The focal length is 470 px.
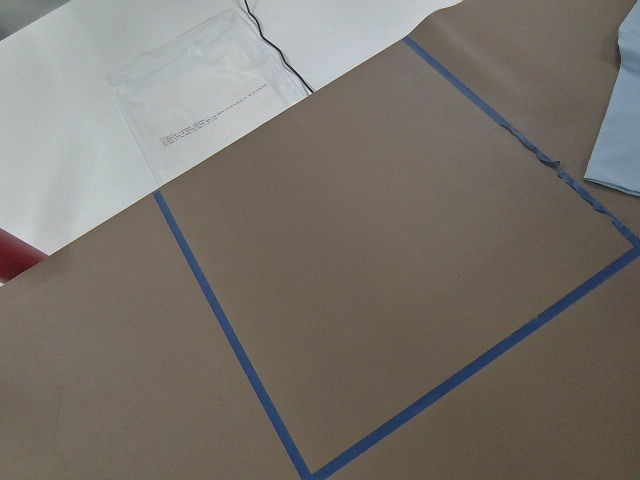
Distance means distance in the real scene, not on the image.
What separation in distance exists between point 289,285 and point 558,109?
381 millimetres

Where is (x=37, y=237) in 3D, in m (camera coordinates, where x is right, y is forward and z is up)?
(-0.459, 0.753, 0.009)

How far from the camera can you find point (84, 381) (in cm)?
51.5

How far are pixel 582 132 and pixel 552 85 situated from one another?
0.250 feet

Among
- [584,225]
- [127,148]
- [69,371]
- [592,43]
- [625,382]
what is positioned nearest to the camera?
[625,382]

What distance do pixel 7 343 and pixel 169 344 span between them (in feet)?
0.689

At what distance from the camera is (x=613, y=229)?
1.576ft

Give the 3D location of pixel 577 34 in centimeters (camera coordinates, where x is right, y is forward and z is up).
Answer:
(33.0, 59.5, 26.8)

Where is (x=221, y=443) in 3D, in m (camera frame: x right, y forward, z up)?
(-0.098, 0.461, -0.199)

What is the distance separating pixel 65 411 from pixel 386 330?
35.9 centimetres

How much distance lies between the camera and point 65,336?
1.783 feet

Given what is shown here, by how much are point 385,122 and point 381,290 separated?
22.5 centimetres

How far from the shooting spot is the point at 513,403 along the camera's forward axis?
429 millimetres

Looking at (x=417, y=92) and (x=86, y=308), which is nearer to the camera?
(x=86, y=308)

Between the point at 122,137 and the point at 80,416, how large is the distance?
1.613 feet

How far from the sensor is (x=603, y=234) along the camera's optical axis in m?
0.480

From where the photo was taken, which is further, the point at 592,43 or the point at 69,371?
the point at 592,43

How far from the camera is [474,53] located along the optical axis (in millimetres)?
612

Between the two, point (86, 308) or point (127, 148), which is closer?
point (86, 308)

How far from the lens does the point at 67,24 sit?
977 millimetres

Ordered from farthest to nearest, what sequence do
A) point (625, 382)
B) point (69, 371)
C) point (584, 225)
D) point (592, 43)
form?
point (592, 43)
point (69, 371)
point (584, 225)
point (625, 382)

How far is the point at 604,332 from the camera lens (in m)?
0.440

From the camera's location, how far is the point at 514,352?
0.448 meters
